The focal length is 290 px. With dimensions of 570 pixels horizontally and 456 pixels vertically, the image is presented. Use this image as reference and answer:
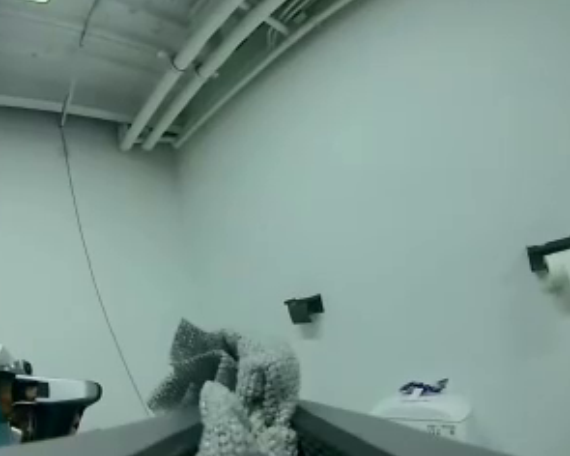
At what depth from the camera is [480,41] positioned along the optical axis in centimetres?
99.5

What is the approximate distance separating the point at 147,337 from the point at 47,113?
1860mm

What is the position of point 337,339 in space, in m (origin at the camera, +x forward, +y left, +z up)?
(1.406, -0.269, -0.564)

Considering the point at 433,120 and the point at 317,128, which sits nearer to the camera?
the point at 433,120

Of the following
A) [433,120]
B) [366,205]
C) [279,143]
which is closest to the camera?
[433,120]

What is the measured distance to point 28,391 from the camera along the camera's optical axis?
0.237 metres

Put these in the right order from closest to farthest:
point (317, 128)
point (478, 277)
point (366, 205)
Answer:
point (478, 277) < point (366, 205) < point (317, 128)

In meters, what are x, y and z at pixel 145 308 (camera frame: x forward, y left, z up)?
(1.871, 0.979, -0.554)

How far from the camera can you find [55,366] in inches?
52.59

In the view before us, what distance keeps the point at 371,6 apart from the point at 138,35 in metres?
1.438

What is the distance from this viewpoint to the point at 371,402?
125.8 centimetres

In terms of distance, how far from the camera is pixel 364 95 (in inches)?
53.27

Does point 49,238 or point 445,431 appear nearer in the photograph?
point 445,431

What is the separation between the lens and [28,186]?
1.555 meters

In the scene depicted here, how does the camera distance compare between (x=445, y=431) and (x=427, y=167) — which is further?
(x=427, y=167)

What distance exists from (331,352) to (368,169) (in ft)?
3.088

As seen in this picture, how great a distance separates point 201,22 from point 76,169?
1346mm

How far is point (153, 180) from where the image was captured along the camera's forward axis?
226.5 cm

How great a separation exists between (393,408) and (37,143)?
8.609 feet

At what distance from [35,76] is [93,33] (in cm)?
55.4

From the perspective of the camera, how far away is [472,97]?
1.034m

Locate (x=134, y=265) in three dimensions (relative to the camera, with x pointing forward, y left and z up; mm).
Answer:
(1922, 1077, -257)

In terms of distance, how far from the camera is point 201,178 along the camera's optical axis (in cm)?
219.9
